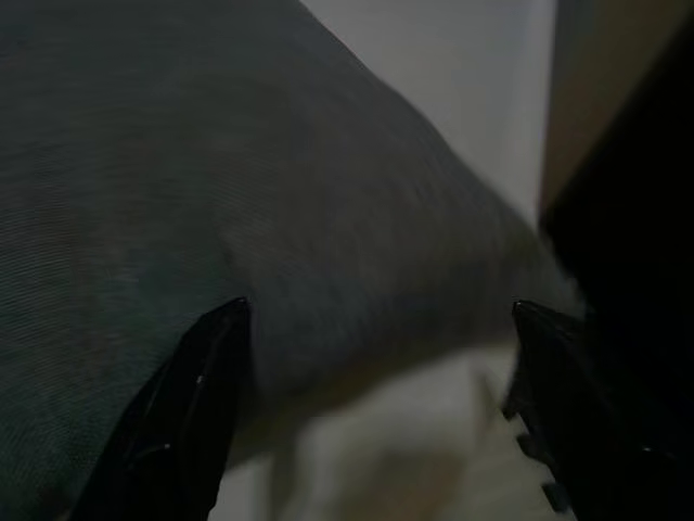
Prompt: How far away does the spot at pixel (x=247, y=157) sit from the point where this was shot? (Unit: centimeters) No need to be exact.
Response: 12 cm

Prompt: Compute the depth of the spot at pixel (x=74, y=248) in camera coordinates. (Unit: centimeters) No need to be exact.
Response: 10 cm

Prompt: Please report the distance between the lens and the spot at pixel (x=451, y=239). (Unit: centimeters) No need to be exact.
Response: 12 cm

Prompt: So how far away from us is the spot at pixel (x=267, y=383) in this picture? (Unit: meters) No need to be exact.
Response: 0.11 m

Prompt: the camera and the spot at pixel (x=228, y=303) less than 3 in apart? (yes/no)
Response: no

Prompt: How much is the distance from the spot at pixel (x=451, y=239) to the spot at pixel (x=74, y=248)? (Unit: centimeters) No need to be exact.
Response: 9 cm

